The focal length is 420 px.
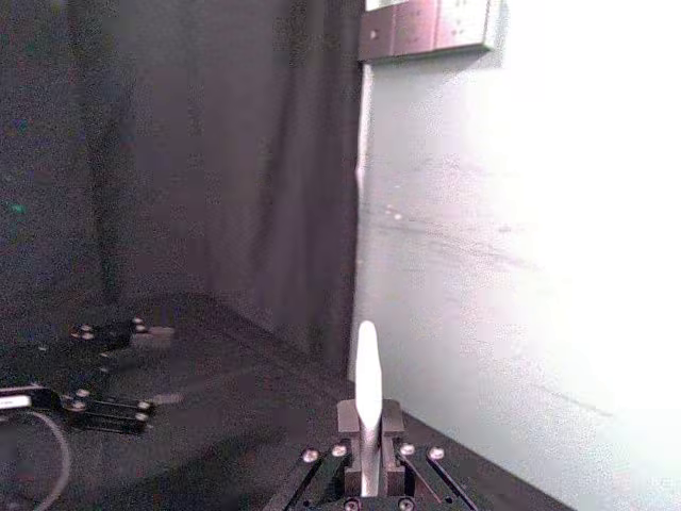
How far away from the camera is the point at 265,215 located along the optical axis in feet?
2.850

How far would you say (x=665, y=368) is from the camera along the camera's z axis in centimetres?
56.7

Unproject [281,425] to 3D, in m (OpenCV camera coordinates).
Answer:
(-0.065, 0.187, 0.462)

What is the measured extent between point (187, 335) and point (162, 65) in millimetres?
456

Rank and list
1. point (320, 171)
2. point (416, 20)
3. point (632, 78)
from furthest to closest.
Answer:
point (320, 171) → point (416, 20) → point (632, 78)

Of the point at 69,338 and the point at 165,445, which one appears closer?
the point at 69,338

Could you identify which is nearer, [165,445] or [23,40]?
[165,445]

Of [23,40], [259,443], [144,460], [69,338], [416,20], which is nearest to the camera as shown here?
[69,338]

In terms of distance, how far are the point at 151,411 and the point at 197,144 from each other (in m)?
0.575

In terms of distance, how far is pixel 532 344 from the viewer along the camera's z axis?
69.0cm

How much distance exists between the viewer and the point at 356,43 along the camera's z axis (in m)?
0.819

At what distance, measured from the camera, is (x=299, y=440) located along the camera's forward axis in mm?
441

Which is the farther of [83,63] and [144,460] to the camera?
[83,63]

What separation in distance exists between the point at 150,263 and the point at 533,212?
69.2 cm

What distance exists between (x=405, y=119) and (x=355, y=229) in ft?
0.797

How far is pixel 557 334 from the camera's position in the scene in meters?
0.660

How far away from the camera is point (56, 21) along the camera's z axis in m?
0.609

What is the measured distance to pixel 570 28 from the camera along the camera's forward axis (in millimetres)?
594

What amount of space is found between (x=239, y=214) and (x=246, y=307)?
0.203 m

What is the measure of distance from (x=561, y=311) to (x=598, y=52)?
1.237 feet

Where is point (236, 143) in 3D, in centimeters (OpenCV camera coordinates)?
(-19.9, -21.8, 80.6)

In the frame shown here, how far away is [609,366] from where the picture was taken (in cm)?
61.4

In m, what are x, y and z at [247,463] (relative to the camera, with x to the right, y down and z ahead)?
(-0.089, 0.200, 0.402)
